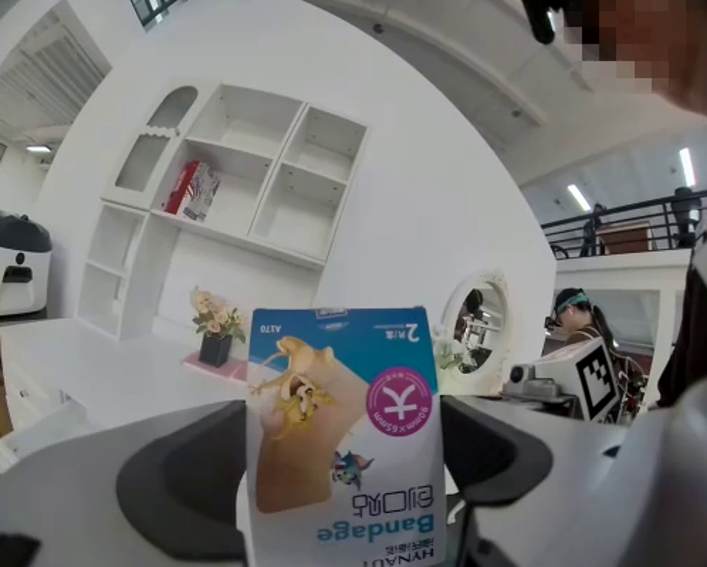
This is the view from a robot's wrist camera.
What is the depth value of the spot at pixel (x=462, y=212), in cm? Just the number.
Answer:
120.2
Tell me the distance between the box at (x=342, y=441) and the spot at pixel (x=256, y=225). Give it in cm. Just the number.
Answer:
75.7
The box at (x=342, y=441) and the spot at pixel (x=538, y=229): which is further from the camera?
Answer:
spot at pixel (x=538, y=229)
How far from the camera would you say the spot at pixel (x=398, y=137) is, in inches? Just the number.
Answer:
44.1
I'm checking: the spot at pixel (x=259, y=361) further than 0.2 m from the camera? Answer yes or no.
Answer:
no
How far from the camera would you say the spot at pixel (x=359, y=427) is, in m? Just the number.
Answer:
0.082
